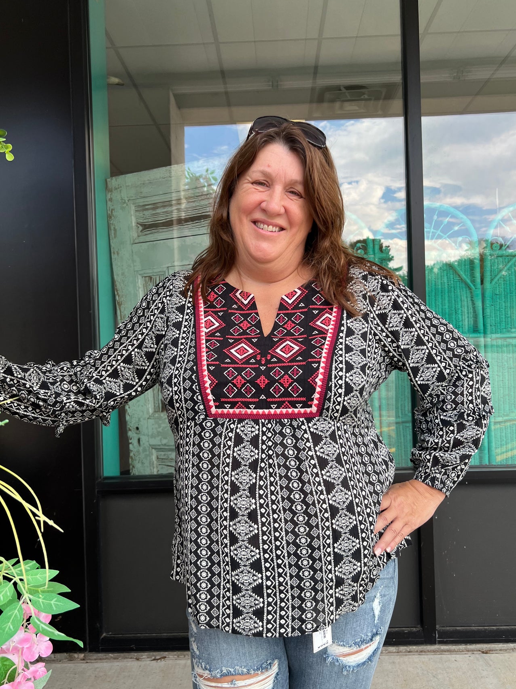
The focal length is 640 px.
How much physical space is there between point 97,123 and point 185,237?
2.18ft

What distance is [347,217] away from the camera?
3118mm

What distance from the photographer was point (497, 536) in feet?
9.61

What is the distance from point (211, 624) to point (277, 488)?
0.31 metres

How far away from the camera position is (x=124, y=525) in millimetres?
2946

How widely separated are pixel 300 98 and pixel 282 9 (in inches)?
17.3

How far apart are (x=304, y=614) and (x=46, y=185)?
2239 millimetres

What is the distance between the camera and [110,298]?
3.06m

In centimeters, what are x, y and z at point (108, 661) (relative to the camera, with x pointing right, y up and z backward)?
(-67, -141, -283)

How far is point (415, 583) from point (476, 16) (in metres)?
2.72

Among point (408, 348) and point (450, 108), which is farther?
point (450, 108)

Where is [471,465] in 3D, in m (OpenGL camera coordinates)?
(1.01, -0.57, -3.02)

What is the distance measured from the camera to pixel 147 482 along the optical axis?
2951 millimetres

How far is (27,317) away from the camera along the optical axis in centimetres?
281

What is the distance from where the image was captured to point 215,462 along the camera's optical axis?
1348mm

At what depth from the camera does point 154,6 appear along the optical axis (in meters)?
3.15

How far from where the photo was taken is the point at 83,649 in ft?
9.35

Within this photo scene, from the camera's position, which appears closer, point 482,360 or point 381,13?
point 482,360

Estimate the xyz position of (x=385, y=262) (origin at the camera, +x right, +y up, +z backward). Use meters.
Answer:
(0.62, 0.40, -3.09)

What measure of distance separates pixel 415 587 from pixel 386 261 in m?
1.54

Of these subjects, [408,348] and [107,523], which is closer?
[408,348]
